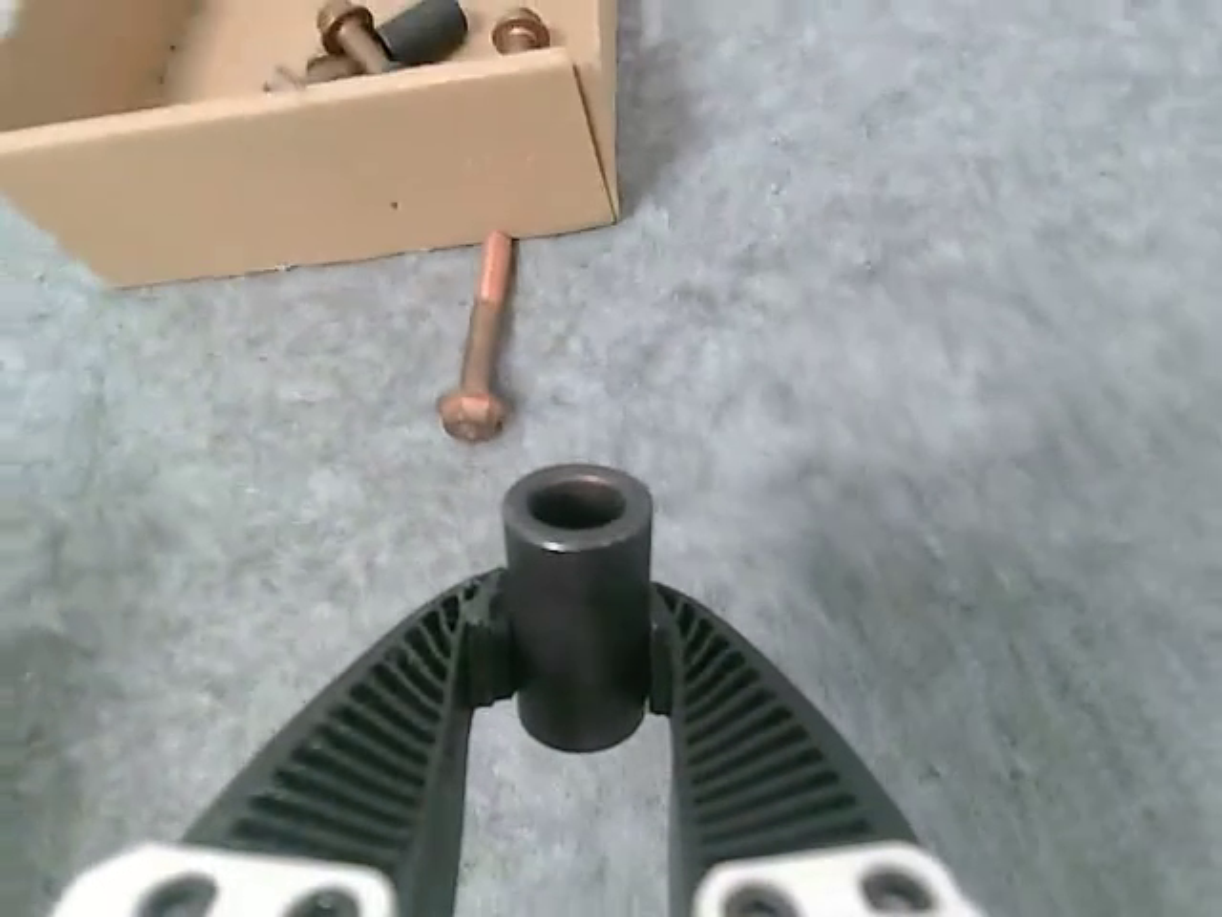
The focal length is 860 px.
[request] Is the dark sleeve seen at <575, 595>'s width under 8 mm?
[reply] No
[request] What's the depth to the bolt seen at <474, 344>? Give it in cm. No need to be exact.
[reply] Maybe 26 cm.
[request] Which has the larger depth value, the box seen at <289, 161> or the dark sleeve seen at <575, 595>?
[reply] The box.
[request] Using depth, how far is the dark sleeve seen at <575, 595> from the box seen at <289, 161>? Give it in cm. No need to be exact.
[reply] Roughly 20 cm.
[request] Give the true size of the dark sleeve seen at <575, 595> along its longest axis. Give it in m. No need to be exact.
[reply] Around 0.04 m long.
